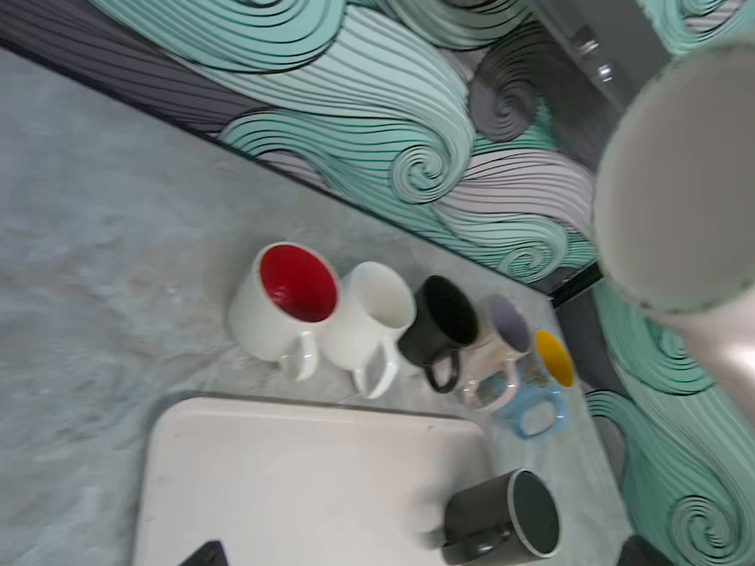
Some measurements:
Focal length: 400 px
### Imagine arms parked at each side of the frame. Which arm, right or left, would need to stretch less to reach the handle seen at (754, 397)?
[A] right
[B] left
A

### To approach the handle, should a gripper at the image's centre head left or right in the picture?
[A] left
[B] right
B

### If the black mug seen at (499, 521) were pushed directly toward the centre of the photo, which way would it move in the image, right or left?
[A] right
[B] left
B

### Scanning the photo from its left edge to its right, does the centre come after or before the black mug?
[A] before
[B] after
A

